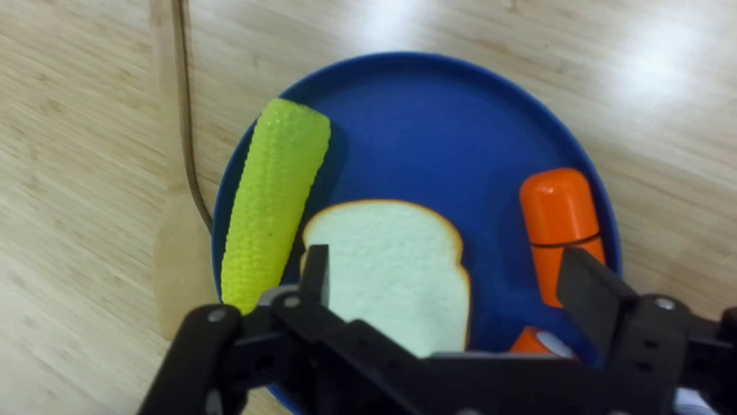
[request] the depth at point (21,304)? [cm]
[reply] 38.8 centimetres
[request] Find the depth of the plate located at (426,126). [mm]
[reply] 252 millimetres
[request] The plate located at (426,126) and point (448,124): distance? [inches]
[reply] 0.5 inches
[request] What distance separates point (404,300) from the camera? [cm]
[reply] 24.5 centimetres
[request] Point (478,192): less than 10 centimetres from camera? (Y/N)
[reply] N
